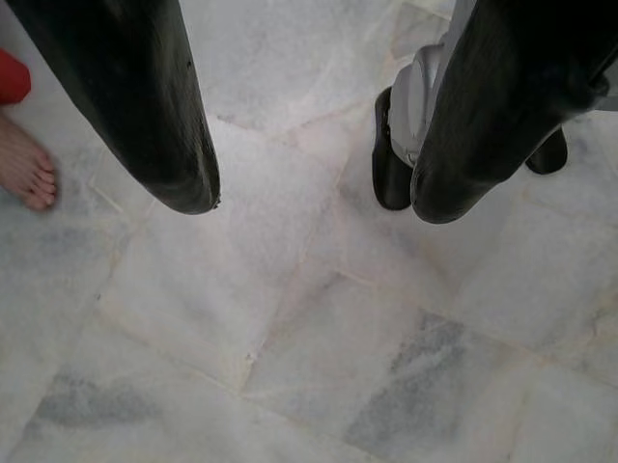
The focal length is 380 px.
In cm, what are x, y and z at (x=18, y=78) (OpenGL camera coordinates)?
(-47.2, 25.8, -62.9)

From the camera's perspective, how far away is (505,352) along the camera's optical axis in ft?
1.985

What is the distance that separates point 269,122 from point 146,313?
1.201 feet

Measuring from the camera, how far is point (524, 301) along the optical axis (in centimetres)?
60.6

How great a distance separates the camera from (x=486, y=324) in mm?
607

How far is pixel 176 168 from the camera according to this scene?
0.244 feet

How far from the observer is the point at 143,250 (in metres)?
0.627

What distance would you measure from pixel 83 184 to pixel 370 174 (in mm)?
469

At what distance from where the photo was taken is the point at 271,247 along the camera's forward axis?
0.617m

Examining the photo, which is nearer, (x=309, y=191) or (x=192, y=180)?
(x=192, y=180)

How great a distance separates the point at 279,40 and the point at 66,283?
1.720ft

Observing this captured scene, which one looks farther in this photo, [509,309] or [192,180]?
[509,309]

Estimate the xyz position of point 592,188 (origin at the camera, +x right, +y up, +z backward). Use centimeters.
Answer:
(44.6, 7.6, -60.5)

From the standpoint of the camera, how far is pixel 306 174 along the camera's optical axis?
616 mm

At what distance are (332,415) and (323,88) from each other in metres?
0.518

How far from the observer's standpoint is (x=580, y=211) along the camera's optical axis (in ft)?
1.985

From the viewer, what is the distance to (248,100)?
61.7 cm

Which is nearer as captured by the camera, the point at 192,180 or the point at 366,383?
the point at 192,180

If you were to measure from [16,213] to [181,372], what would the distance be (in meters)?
0.379

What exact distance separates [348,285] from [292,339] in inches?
4.81

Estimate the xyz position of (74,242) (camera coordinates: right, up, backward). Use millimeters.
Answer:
(-385, -9, -634)
